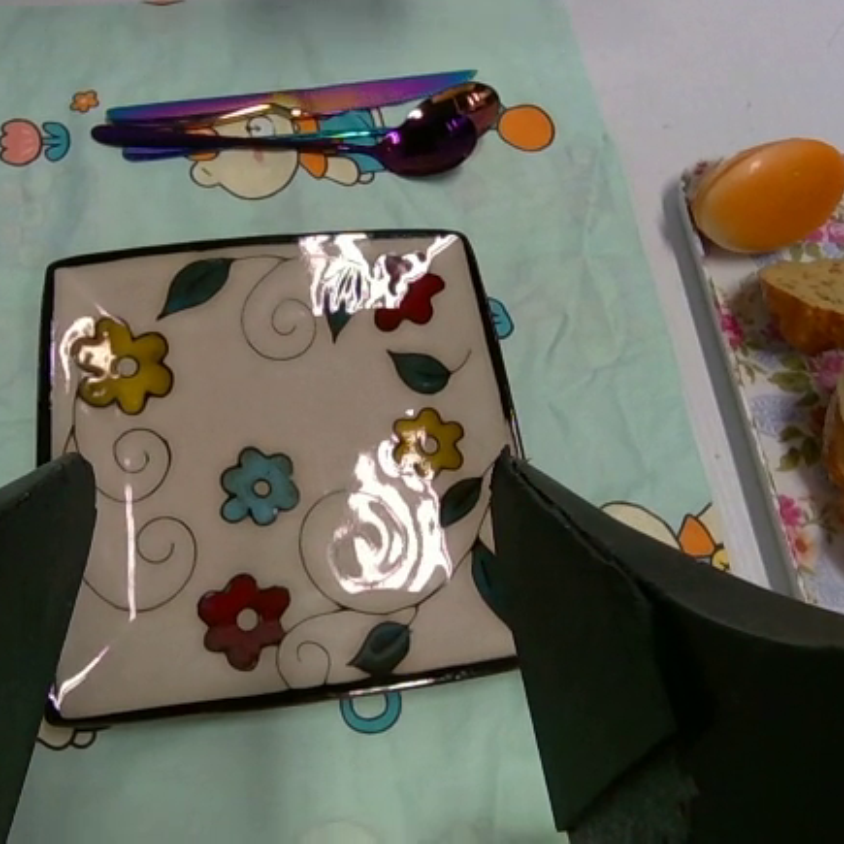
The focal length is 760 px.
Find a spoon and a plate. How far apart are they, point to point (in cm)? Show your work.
Spoon: at (429, 144), depth ~ 40.8 cm
Plate: at (288, 408), depth ~ 35.7 cm
Offset in the image plane ~ 15.9 cm
Depth offset = 40.8 - 35.7 = 5.1 cm
Total distance = sqrt(offset in the image plane**2 + depth offset**2) = sqrt(15.9**2 + 5.1**2) = 16.7 cm
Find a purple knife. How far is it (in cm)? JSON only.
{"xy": [359, 96], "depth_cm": 44.1}
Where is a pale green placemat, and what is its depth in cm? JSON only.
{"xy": [429, 765], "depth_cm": 31.1}
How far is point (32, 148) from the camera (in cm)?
41.4
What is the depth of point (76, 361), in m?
0.353
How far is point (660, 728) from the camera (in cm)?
8.1
